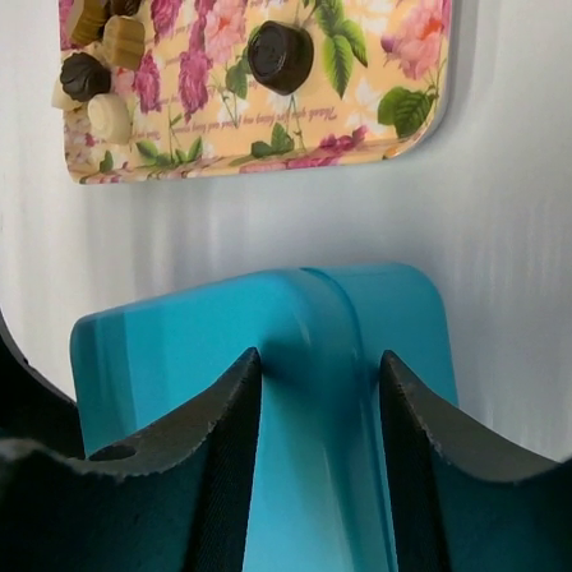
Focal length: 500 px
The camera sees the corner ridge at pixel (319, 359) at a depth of 13.7 cm.
